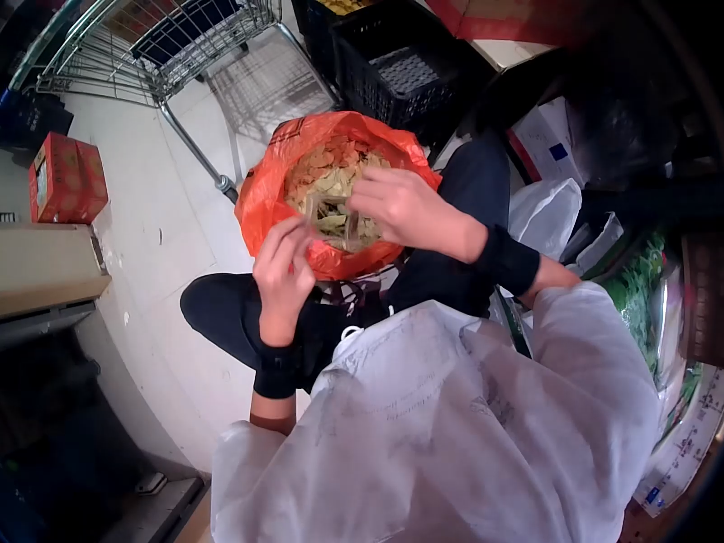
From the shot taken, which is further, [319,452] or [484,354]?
[484,354]

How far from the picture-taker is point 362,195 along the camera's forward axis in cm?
30.2

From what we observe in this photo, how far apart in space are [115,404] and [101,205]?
1260 mm

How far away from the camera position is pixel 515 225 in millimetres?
596

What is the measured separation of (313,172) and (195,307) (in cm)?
42.9

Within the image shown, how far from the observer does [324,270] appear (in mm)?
658

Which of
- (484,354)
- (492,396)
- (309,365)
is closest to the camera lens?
(492,396)

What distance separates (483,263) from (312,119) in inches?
16.52

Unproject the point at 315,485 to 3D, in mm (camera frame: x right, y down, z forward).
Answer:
(-39, 212, 212)

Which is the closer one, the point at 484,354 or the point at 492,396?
the point at 492,396

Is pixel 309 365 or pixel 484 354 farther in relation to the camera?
pixel 309 365

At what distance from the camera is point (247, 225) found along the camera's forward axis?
0.55m

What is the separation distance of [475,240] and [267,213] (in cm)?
41.2

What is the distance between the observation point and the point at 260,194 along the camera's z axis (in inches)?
21.64

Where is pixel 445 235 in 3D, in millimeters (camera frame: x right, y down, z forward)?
(97, -41, 311)

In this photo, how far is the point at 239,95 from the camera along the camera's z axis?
101.5 centimetres

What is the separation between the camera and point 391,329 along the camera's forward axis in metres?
0.42

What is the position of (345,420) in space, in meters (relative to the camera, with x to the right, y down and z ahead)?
(-0.016, 0.177, 0.297)

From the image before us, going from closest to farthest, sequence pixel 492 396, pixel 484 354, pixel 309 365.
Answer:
pixel 492 396 < pixel 484 354 < pixel 309 365

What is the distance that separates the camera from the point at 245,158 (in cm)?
105.2

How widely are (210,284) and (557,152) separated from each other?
1043mm

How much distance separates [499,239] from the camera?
33.4cm

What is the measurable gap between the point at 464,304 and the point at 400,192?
320mm
